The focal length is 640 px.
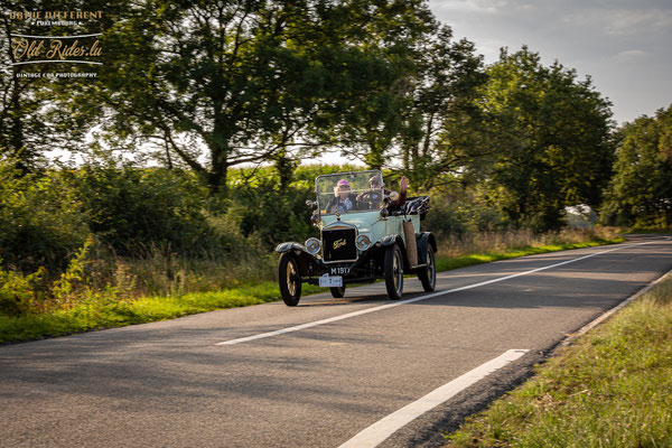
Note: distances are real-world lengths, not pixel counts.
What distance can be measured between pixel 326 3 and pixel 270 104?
15.7 feet

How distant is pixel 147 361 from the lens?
6066 mm

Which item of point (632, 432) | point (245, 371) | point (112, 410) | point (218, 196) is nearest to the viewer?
point (632, 432)

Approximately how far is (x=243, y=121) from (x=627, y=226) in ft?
213

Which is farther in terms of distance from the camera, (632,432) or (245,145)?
(245,145)

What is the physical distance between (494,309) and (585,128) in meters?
53.0

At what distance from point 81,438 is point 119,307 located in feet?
20.7

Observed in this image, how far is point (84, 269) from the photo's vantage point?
12984mm

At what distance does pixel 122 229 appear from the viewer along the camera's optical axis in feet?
52.9

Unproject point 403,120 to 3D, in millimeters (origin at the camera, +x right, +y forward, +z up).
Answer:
(2842, 27000, 4345)

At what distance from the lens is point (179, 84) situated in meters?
21.8

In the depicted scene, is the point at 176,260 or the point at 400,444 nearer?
the point at 400,444

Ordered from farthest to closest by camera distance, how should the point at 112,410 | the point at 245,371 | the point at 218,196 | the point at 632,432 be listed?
the point at 218,196
the point at 245,371
the point at 112,410
the point at 632,432

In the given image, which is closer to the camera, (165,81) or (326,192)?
(326,192)

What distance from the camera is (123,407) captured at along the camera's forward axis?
4.50 metres

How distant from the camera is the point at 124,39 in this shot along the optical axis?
71.9ft

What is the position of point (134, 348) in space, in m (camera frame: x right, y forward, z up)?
(-2.12, 6.78, -1.31)

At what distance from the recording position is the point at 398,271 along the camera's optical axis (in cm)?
1154

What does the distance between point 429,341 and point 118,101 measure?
720 inches

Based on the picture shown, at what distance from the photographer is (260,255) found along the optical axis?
18.0 m

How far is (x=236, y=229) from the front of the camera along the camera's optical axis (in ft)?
62.2

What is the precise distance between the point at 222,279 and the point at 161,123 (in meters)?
10.4

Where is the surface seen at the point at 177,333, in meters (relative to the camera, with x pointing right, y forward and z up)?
(-1.95, 7.92, -1.34)
